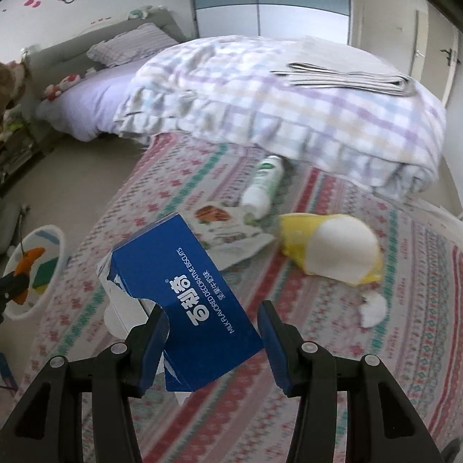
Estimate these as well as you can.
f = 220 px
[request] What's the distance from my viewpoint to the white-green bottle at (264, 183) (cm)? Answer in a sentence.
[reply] The z-distance from the camera to the white-green bottle at (264, 183) is 25.8 cm.
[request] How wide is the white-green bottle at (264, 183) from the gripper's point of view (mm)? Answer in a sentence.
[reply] Measured across, the white-green bottle at (264, 183) comes to 36 mm.
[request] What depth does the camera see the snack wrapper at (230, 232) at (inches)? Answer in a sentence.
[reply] From the viewpoint of this photo, the snack wrapper at (230, 232) is 10.3 in away.
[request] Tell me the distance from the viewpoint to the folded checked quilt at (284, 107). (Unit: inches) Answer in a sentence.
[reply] Relative to the camera, the folded checked quilt at (284, 107) sits at a depth of 10.0 in.
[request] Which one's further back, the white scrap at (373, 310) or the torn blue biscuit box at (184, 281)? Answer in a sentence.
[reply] Between the white scrap at (373, 310) and the torn blue biscuit box at (184, 281), the one lying at greater depth is the white scrap.
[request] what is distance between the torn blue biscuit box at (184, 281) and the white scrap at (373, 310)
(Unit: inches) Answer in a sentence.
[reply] A straight line from the torn blue biscuit box at (184, 281) to the white scrap at (373, 310) would be 8.1 in long.
